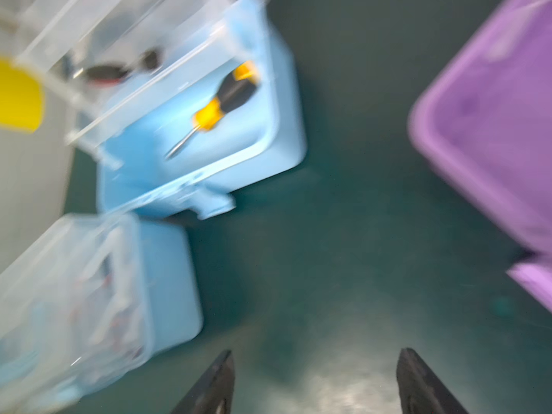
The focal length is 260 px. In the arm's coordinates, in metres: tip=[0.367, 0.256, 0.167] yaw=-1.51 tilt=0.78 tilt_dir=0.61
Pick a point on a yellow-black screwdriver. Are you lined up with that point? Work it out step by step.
Yellow-black screwdriver: at (238, 87)
Going straight down, the gripper lands at: (386, 313)
Offset right in the picture ~ -0.154 m
Offset up in the picture ~ 0.235 m
Picture right, in the arm's axes = (cos(yaw), sin(yaw)) = (cos(-1.51), sin(-1.51)) = (0.061, -0.998)
Picture up, in the arm's axes = (-sin(yaw), cos(yaw)) = (0.998, 0.061)
Move = offset right * picture right + offset up * picture up = -0.154 * (0.061, -0.998) + 0.235 * (0.998, 0.061) = (0.225, 0.168) m
Target = tip + move = (0.367, 0.256) + (0.225, 0.168) = (0.592, 0.424) m
Distance to move = sqrt(0.225**2 + 0.168**2) = 0.281 m
Lined up (within 0.02 m)? 0.281 >= 0.02, so no
